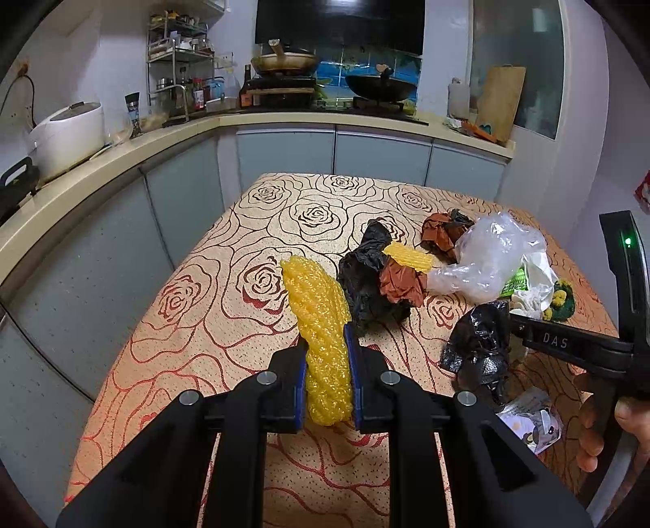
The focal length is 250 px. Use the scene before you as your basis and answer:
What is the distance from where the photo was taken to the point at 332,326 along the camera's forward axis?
0.097m

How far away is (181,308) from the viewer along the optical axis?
0.678 feet

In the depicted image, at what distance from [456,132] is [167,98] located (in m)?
1.217

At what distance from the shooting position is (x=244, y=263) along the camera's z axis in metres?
0.263

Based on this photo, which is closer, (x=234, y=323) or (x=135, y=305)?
(x=234, y=323)

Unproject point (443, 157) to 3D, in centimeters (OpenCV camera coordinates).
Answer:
(45.2, -42.6, 80.7)

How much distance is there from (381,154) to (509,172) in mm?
574

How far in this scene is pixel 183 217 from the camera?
25.14 inches

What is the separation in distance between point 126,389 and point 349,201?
0.388 meters

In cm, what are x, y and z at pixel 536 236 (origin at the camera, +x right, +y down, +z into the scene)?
(20.8, -3.3, 18.0)

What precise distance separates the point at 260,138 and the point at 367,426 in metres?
0.928

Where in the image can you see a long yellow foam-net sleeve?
(320, 320)

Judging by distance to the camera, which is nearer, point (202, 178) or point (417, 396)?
point (417, 396)

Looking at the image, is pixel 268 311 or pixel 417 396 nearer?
pixel 417 396

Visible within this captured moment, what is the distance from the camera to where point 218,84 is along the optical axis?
932 mm

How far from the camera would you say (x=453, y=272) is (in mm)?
207

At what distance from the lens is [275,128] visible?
0.771 meters

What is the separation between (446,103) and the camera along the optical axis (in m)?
1.079
